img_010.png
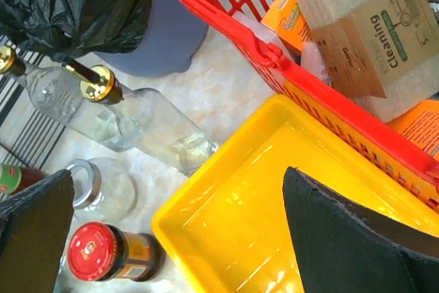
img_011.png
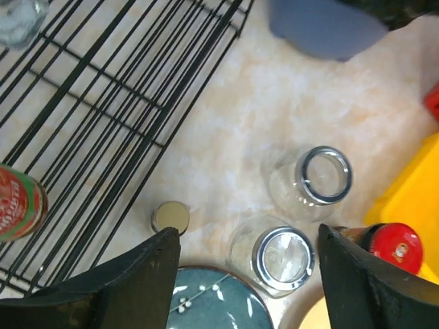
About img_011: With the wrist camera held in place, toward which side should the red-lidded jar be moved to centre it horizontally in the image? left
